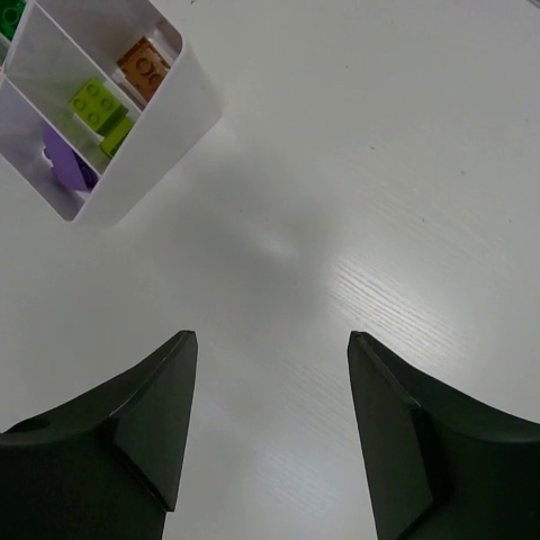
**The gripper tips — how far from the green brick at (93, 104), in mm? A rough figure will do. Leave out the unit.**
300

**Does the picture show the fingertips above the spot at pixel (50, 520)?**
yes

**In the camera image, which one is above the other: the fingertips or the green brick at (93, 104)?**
the green brick at (93, 104)

